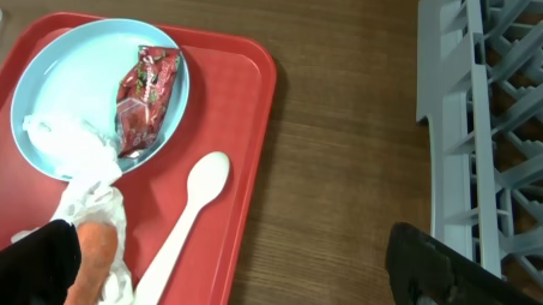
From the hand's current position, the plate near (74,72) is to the left.
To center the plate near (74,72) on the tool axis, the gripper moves 17 centimeters to the left and 8 centimeters down.
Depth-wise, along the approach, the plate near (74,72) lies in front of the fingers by 32 centimeters.
